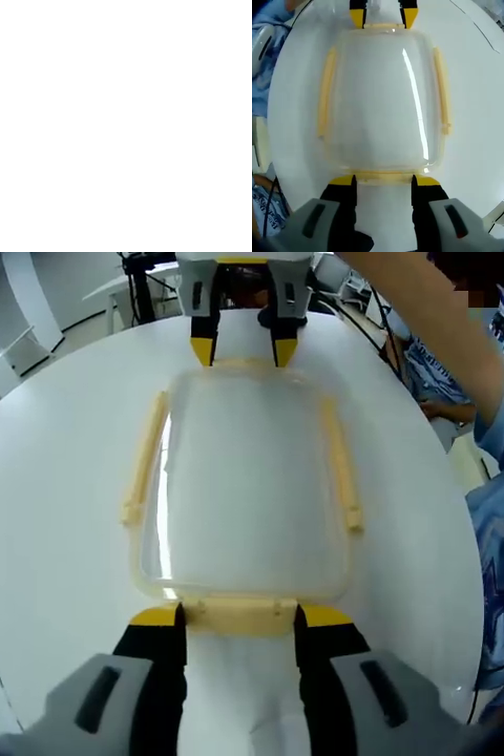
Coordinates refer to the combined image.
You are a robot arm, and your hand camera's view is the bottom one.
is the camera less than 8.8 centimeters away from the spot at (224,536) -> no
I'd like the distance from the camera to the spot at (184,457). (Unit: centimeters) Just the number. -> 15.5
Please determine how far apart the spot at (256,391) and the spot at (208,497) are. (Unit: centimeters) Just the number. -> 11.1
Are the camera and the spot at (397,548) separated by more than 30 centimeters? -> no
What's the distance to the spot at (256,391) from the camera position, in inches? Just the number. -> 7.2
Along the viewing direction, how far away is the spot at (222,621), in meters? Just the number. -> 0.102
